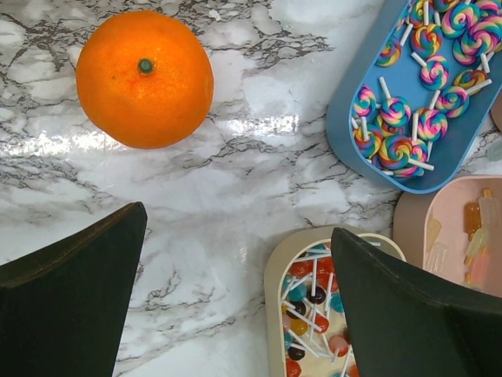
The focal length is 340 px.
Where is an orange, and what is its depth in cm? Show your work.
Location: (144, 75)
Endpoints: (108, 133), (183, 25)
Size in the image = √((183 - 108)² + (133 - 25)²) = 131 px
Actual size ≈ 7.0 cm
Distance = focal length · actual size / size in the image = 340 · 7.0 / 131 = 18.2 cm
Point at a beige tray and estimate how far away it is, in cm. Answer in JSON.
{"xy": [318, 370], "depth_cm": 28.1}
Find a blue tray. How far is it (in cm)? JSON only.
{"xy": [400, 76], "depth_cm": 27.1}
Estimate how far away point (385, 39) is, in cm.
22.4
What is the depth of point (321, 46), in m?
0.258
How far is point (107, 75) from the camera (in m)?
0.164
